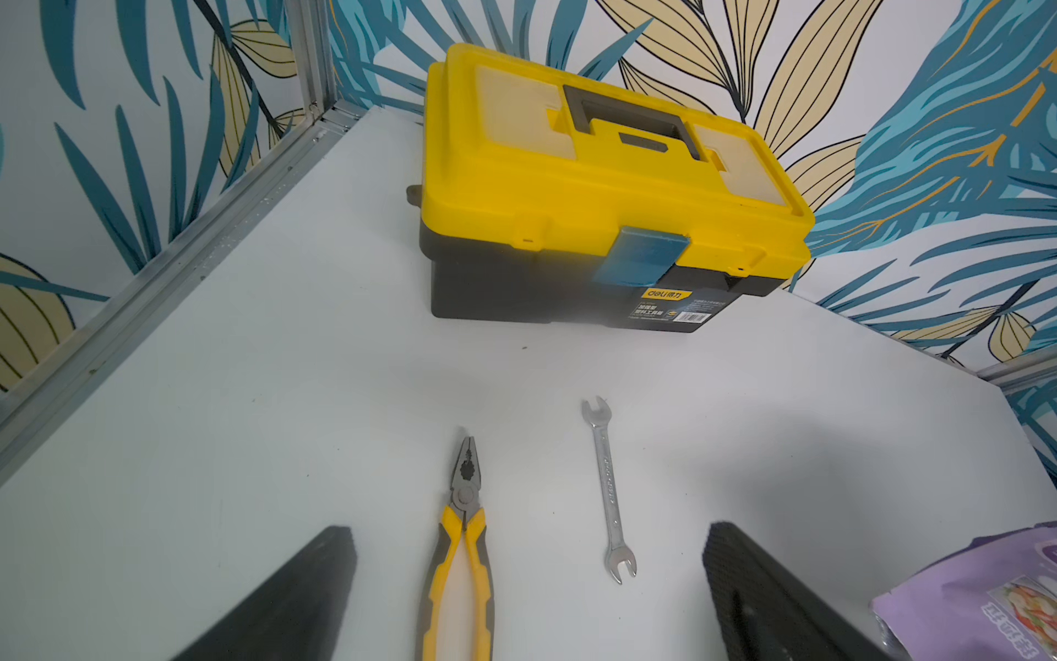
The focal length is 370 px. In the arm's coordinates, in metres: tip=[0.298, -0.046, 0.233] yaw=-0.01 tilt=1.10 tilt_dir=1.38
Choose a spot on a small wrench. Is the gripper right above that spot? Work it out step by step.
Small wrench: pixel (600, 416)
Going straight down, the gripper lands at: (427, 573)
Gap right in the picture ≈ 0.153 m
Gap up in the picture ≈ 0.129 m
Picture right, in the arm's axes = (cos(yaw), sin(yaw)) = (cos(-0.01), sin(-0.01)) = (1.000, -0.010)
Picture up, in the arm's axes = (-sin(yaw), cos(yaw)) = (0.010, 1.000)
Move = gap right · picture right + gap up · picture up = 0.153 · (1.000, -0.010) + 0.129 · (0.010, 1.000) = (0.154, 0.127) m
New position = tip + move = (0.298, -0.046) + (0.154, 0.127) = (0.452, 0.081) m
Distance to move = √(0.154² + 0.127²) = 0.200 m
Lined up (within 0.02 m)? 0.200 ≥ 0.02, so no
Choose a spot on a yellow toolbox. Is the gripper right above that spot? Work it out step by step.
Yellow toolbox: pixel (611, 207)
Going straight down, the gripper lands at: (427, 573)
Gap right in the picture ≈ 0.082 m
Gap up in the picture ≈ 0.211 m
Picture right, in the arm's axes = (cos(yaw), sin(yaw)) = (cos(-0.01), sin(-0.01)) = (1.000, -0.010)
Picture up, in the arm's axes = (-sin(yaw), cos(yaw)) = (0.010, 1.000)
Move = gap right · picture right + gap up · picture up = 0.082 · (1.000, -0.010) + 0.211 · (0.010, 1.000) = (0.084, 0.210) m
New position = tip + move = (0.298, -0.046) + (0.084, 0.210) = (0.382, 0.164) m
Distance to move = √(0.084² + 0.210²) = 0.226 m
Lined up (within 0.02 m)? 0.226 ≥ 0.02, so no
